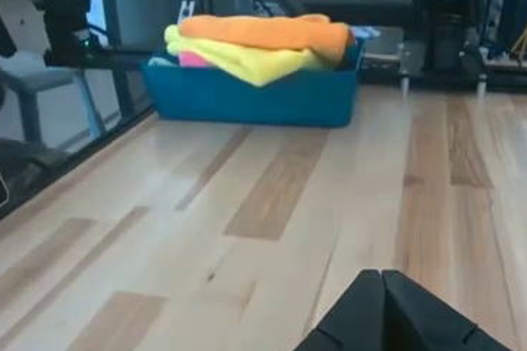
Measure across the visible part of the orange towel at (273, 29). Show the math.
Actual size: about 18.6 cm
Endpoints: (197, 15), (351, 44)
Apparent size = sqrt((351 - 197)^2 + (44 - 15)^2) = 157 px
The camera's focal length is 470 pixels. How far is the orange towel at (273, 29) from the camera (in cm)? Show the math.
Depth = focal length * actual size / apparent size = 470 * 18.6 / 157 = 55.7 cm
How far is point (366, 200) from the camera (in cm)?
41.0
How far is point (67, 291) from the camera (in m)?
0.308
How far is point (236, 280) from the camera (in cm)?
31.7
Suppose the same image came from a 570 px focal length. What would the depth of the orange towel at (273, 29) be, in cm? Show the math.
Depth = focal length * actual size / apparent size = 570 * 18.6 / 157 = 67.5 cm
